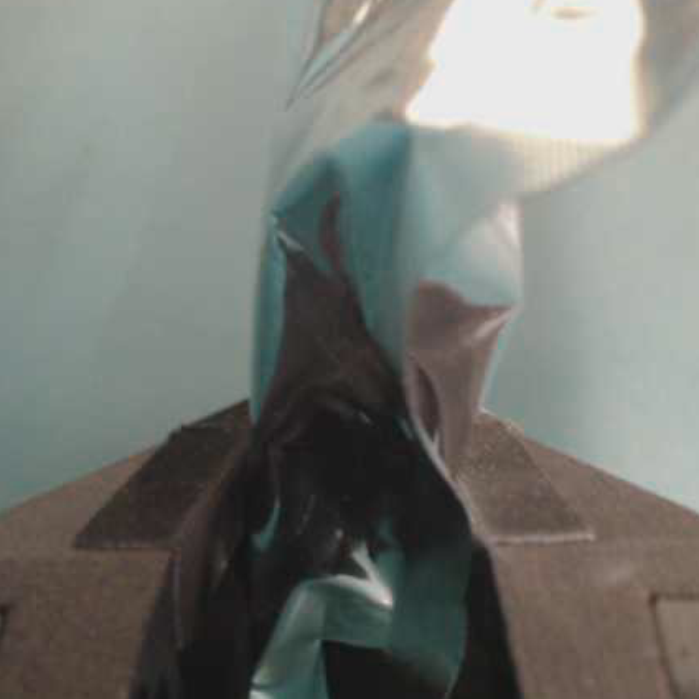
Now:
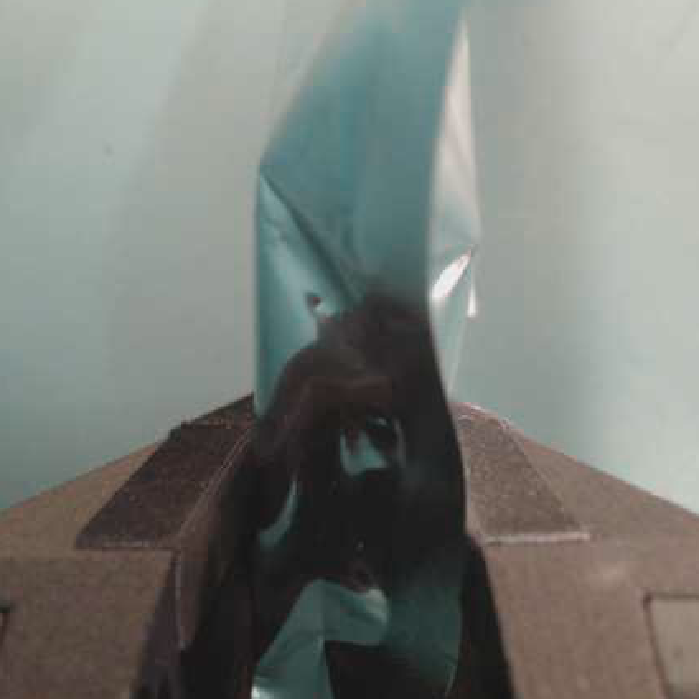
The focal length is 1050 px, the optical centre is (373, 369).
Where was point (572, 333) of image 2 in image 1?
[557, 333]
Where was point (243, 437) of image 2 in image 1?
on the gripper
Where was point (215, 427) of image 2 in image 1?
on the gripper
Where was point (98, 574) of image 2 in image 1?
on the gripper
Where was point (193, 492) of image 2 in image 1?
on the gripper
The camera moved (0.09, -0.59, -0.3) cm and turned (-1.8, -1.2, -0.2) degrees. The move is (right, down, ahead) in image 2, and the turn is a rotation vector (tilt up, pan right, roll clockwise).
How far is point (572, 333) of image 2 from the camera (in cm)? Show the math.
Match in image 1: (557, 333)
Lens distortion: small
Without the rotation = (557, 333) rotated by (1.8, 1.2, 0.2) degrees = (580, 300)
Shift in y = 300 - 333 = -33 px
Pixels from centre = 300 - 369 = -69 px
Depth = (focal length * move down - pixels from centre * move ahead) / shift = (1050 * (-0.59) - (-69) * (-0.3)) / (-33) = (-619.5 - 20.7) / (-33) = -640.2 / (-33) = 19.4 cm
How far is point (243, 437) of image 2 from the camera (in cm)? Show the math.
Match in image 1: it moves with the camera, so can't triangulate
Depth ~ 13.0 cm
